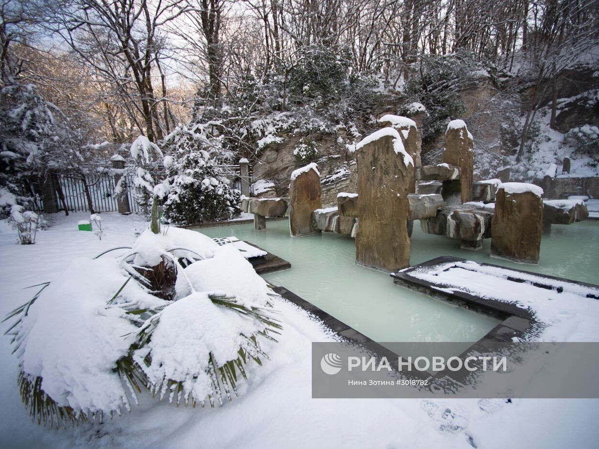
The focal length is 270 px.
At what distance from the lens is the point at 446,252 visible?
3.99 meters

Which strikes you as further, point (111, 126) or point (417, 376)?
point (111, 126)

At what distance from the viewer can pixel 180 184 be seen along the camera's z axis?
7.05m

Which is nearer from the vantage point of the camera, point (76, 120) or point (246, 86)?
point (76, 120)

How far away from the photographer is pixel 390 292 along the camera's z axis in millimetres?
2665

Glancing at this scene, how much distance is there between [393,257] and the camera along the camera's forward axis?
315 centimetres

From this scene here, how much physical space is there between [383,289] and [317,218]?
2673mm

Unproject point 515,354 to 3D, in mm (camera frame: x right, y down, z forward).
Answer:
(1208, 723, 1420)

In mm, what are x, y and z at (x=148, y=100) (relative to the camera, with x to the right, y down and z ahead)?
(-5146, -4252, 9350)

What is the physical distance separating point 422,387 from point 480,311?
1.20 meters

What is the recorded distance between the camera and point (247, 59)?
1169 cm

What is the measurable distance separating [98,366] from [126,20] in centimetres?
1162

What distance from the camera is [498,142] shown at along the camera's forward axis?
12028 millimetres

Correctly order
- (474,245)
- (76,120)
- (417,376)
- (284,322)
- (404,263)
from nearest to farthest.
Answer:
1. (417,376)
2. (284,322)
3. (404,263)
4. (474,245)
5. (76,120)

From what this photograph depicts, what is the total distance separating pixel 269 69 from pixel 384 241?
479 inches

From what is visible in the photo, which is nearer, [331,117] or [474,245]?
[474,245]

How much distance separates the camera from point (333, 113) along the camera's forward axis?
453 inches

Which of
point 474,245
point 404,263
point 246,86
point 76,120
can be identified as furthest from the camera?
point 246,86

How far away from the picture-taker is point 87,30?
8.78m

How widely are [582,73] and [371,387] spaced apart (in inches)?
806

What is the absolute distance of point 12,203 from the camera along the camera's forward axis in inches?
266

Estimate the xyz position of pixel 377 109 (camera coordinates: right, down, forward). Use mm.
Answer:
(3703, -5461, 12377)

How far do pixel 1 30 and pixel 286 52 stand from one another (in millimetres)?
9457
